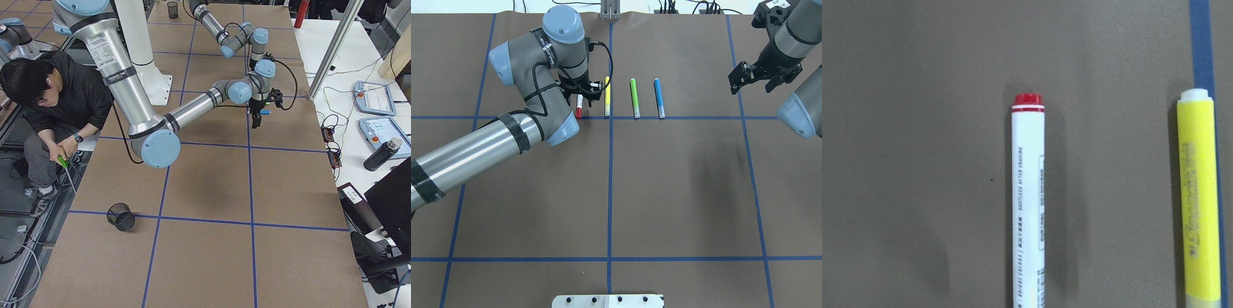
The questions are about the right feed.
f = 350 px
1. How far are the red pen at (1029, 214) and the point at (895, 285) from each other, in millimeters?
79 millimeters.
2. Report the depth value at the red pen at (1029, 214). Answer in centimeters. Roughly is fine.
16 centimeters.
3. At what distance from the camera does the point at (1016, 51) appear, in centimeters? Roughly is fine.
18 centimeters.
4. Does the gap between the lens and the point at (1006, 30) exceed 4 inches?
Yes.
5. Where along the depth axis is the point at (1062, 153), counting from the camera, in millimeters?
179 millimeters.
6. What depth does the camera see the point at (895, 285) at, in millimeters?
178 millimeters.
